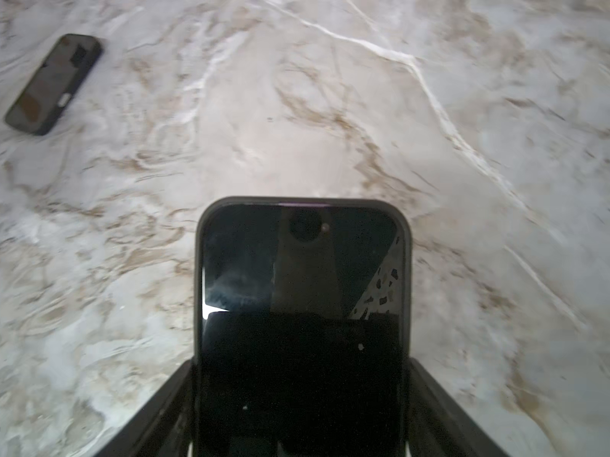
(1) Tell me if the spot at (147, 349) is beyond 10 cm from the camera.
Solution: yes
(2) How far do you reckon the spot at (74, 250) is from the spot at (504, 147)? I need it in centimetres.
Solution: 42 cm
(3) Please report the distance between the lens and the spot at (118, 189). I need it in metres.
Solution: 0.28 m
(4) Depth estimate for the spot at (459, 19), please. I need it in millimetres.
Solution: 281 mm
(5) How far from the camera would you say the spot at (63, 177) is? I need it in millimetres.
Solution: 293 mm
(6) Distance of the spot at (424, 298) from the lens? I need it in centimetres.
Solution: 20 cm
